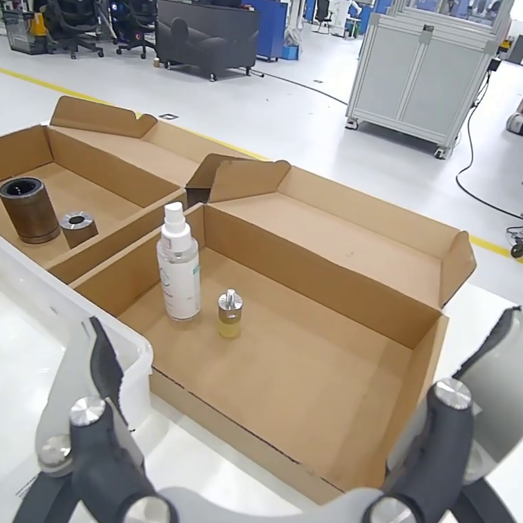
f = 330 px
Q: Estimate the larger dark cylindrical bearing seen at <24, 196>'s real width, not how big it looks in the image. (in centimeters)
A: My estimate is 5.2cm.
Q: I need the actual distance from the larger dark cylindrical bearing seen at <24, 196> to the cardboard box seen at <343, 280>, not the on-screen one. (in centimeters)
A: My estimate is 39.4cm.
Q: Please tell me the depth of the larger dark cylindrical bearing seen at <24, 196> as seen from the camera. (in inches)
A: 15.1in, roughly.
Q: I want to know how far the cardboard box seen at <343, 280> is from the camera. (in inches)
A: Maybe 15.2in.
